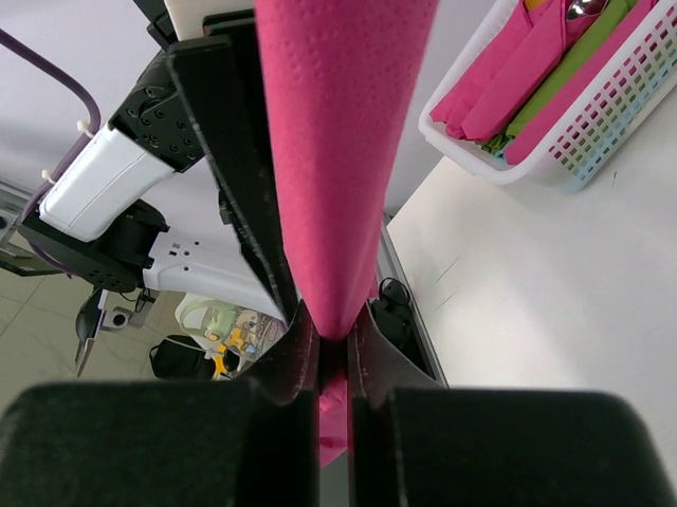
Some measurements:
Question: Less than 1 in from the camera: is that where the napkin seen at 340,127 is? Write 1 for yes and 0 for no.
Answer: 0

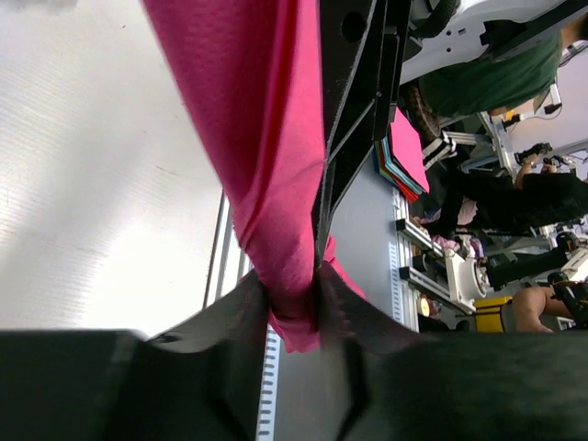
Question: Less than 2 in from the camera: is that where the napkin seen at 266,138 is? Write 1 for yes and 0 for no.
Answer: 0

